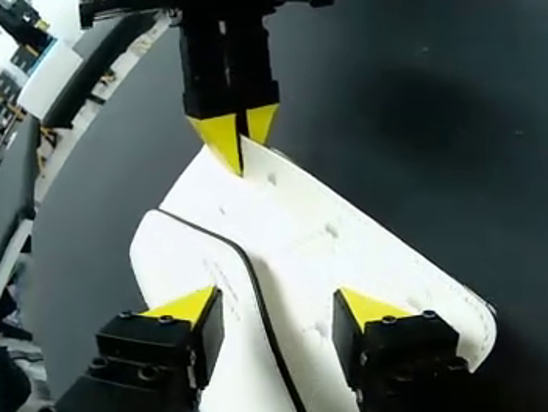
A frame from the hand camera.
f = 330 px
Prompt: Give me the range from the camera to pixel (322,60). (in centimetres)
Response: Depth: 28.4 cm.

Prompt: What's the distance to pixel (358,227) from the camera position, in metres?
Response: Somewhere near 0.139 m.

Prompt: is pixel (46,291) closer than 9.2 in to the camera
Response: No.

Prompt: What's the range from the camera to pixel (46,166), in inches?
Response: About 143.1 in.

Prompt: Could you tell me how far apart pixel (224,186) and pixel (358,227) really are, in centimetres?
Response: Straight line: 9.1 cm.

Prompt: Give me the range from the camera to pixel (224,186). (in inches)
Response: Pixel (224,186) sits about 7.8 in away.

